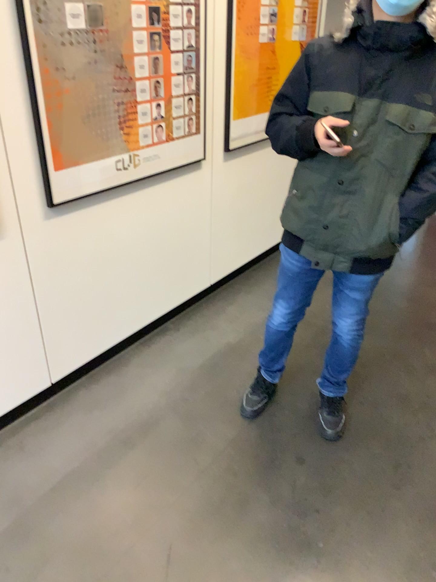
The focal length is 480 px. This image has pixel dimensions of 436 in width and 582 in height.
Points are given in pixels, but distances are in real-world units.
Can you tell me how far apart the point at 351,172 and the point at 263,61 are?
147 cm

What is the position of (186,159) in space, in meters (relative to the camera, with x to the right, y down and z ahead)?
(-0.15, -0.60, 2.30)

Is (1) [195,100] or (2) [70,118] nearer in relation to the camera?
(2) [70,118]

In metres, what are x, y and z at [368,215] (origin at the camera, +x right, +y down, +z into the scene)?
(0.45, -0.21, 1.45)

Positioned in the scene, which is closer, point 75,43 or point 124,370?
point 75,43

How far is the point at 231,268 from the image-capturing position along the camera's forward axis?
301cm

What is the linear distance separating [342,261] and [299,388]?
0.84 metres

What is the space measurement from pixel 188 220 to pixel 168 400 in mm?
930

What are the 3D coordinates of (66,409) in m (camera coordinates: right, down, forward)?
(-0.65, 0.53, 2.06)

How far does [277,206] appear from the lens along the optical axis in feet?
10.6

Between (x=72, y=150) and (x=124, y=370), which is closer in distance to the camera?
(x=72, y=150)

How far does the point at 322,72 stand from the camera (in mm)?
1445

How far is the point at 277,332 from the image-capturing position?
1.87 metres

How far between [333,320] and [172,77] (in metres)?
1.24

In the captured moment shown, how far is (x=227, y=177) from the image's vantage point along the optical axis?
267 centimetres

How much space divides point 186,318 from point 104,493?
115 cm

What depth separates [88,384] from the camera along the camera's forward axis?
219cm

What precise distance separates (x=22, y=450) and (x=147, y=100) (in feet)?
4.88

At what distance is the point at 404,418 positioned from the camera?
2.06 meters

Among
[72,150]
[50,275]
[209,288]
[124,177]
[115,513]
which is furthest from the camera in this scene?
[209,288]

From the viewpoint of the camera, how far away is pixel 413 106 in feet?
4.47

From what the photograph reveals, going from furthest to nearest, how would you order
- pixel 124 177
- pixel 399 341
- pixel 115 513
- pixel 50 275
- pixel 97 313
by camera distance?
1. pixel 399 341
2. pixel 97 313
3. pixel 124 177
4. pixel 50 275
5. pixel 115 513

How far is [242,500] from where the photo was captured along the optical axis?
5.54 ft
